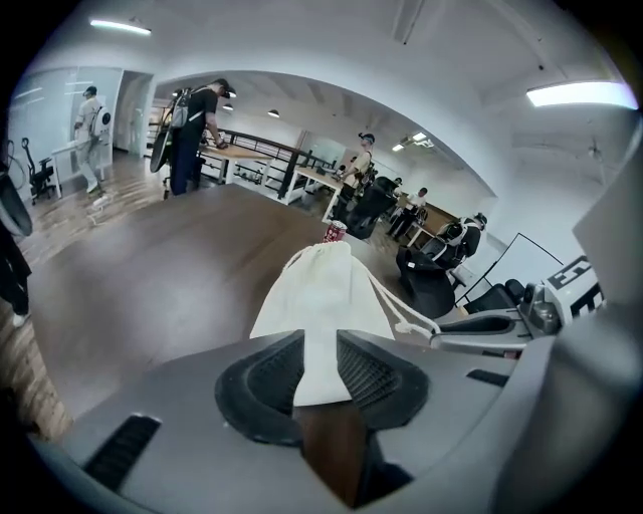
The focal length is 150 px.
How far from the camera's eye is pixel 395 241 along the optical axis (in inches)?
154.20

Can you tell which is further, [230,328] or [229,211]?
[229,211]

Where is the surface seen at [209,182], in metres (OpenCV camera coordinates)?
(-2.093, -1.380, 2.255)

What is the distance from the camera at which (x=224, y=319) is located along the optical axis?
0.632ft

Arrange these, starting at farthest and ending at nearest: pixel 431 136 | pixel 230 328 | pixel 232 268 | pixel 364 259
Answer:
1. pixel 431 136
2. pixel 364 259
3. pixel 232 268
4. pixel 230 328

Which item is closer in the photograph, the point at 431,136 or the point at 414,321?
the point at 414,321

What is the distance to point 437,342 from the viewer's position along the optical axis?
0.119 m

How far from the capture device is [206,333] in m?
0.165

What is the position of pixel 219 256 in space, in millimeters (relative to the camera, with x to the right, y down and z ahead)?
(-213, 0, 279)

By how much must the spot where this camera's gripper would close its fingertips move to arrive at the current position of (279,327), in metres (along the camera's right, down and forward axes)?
(-0.070, 0.049, 0.092)

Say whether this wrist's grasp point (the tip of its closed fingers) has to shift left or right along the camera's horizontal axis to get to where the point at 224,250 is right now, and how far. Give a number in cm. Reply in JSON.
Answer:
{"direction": "left", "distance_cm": 22.1}

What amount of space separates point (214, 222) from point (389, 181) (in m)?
1.766

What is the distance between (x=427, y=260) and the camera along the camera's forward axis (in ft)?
1.649

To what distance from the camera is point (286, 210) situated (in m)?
0.593

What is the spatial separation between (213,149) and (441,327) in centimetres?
223.7

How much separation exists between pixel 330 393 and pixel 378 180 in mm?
1871

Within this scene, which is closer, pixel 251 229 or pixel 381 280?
pixel 251 229

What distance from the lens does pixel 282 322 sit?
20.9 cm

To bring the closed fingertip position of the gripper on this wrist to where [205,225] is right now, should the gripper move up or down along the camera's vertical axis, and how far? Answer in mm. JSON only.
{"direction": "up", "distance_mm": 134}

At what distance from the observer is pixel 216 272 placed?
0.810 ft

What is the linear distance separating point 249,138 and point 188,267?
2902 millimetres

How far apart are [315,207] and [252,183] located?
55.71 inches

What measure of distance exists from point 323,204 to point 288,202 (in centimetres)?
141.7

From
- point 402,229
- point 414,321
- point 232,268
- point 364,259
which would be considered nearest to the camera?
point 232,268

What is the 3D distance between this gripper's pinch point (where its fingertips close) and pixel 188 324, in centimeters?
20.6

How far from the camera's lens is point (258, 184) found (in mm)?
2739

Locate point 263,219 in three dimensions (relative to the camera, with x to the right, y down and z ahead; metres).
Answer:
(-0.191, -0.121, 0.466)
